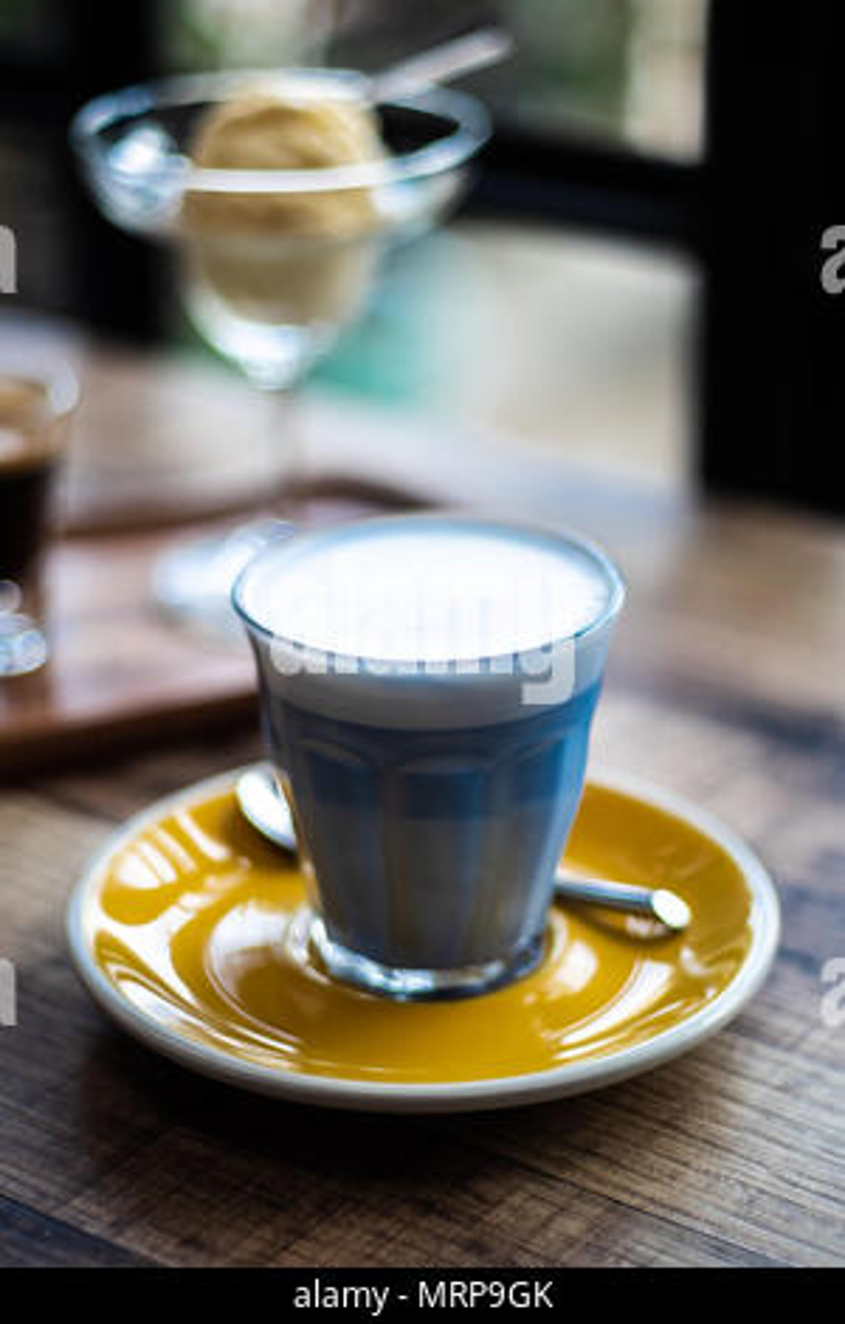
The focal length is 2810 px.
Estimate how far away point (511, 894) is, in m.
0.570
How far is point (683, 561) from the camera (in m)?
0.845
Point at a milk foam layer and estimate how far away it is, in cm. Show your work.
Pixel: (429, 618)
Opposite edges: (249, 623), (615, 612)
Apparent size = √((615 - 249)² + (623 - 612)²) = 366 px
Actual size ≈ 7.4 cm
Distance from the camera = focal length · actual size / apparent size = 2810 · 7.4 / 366 = 56.8 cm
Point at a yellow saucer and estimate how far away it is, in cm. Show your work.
Pixel: (361, 1049)
Opposite edges: (74, 959), (767, 964)
Apparent size = √((767 - 74)² + (964 - 959)²) = 693 px
Actual size ≈ 14.1 cm
Distance from the camera = focal length · actual size / apparent size = 2810 · 14.1 / 693 = 57.2 cm
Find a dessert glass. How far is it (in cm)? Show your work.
Pixel: (268, 269)
Opposite edges: (178, 618), (308, 71)
Apparent size = √((308 - 178)² + (618 - 71)²) = 562 px
Actual size ≈ 16.7 cm
Distance from the camera = focal length · actual size / apparent size = 2810 · 16.7 / 562 = 83.5 cm
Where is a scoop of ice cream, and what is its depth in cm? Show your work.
Pixel: (283, 226)
Opposite edges: (280, 322), (291, 80)
Apparent size = √((291 - 280)² + (322 - 80)²) = 242 px
Actual size ≈ 7.1 cm
Distance from the camera = focal length · actual size / apparent size = 2810 · 7.1 / 242 = 82.4 cm
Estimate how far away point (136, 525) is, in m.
0.853
